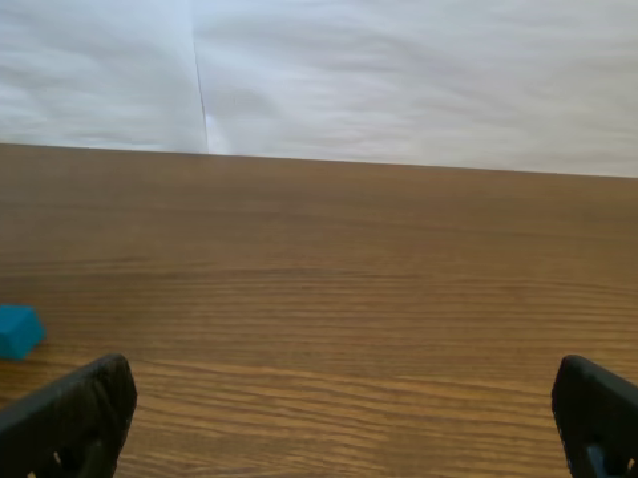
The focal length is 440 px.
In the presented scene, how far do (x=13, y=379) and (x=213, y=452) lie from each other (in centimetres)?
15.8

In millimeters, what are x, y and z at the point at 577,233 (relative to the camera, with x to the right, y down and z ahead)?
(289, -7, 470)

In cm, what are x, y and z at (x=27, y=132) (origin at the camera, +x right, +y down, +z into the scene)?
(-43.5, -16.0, 67.2)

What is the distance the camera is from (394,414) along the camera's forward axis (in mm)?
279

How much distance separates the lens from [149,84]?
611 millimetres

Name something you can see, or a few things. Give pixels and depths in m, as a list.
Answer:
- blue cube (11, 329): 0.316 m

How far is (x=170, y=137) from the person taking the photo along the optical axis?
2.137ft

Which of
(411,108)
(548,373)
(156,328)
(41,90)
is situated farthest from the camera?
(41,90)

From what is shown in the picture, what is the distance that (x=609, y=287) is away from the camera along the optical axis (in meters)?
0.390

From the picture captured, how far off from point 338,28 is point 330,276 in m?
0.328

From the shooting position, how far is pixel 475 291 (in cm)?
38.6

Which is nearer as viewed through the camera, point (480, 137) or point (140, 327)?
point (140, 327)

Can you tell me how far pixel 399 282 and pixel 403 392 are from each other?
12.5cm

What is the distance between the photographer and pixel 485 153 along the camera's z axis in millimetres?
608

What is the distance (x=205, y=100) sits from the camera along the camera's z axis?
615mm

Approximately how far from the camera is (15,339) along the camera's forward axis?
0.319 meters

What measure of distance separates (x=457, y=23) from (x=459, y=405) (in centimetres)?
45.1
